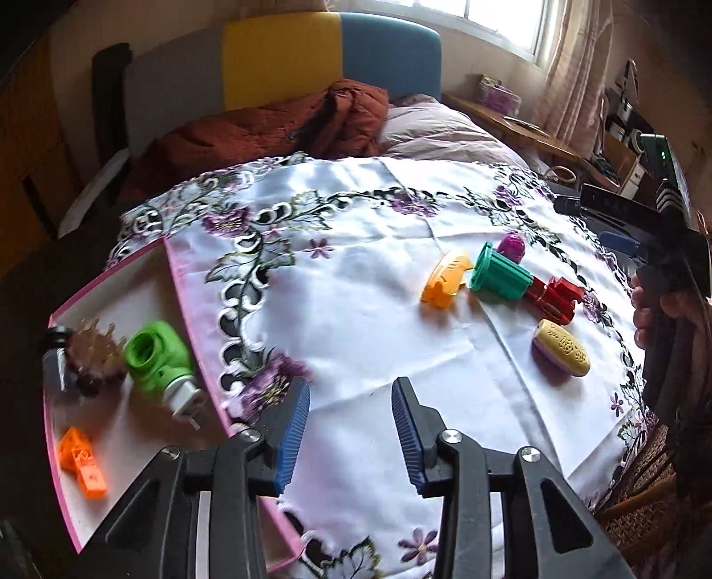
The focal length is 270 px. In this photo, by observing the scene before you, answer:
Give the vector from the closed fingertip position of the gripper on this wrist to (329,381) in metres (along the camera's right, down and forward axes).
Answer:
(-0.014, 0.015, 0.059)

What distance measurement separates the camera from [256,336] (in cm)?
21.1

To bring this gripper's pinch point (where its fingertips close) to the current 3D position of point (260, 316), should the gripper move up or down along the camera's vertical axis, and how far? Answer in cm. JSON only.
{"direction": "up", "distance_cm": 3.0}

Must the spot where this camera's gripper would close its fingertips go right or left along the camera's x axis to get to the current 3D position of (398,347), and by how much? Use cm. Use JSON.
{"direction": "right", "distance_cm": 3.9}

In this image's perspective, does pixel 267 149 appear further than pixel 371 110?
No

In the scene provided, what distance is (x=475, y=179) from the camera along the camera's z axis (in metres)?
0.405

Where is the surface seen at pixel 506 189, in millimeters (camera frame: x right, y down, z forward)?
(286, -221, 404)

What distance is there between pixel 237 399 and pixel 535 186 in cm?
63.8

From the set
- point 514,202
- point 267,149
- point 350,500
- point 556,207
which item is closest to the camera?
point 350,500

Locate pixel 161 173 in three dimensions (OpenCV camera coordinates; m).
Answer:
(-0.469, -0.345, 0.499)

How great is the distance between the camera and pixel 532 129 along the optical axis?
2.571 ft

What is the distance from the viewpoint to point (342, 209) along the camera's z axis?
1.002ft

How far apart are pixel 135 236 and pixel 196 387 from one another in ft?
0.867

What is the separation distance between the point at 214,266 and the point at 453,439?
0.831 feet

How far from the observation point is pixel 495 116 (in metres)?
0.788

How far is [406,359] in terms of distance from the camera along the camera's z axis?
0.204m

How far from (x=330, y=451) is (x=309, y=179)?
0.332 metres

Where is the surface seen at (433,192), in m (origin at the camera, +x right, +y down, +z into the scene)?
(0.121, -0.171, 0.357)

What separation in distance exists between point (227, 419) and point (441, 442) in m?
0.149

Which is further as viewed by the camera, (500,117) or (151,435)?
(500,117)

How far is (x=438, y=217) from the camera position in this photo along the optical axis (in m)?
0.320

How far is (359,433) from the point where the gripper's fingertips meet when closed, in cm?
6.1

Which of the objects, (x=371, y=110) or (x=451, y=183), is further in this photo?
(x=371, y=110)

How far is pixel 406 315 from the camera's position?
22.9 centimetres

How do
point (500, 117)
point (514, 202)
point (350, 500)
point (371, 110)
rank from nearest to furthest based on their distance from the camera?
point (350, 500), point (514, 202), point (371, 110), point (500, 117)

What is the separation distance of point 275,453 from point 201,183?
38.1cm

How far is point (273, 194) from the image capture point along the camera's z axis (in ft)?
1.050
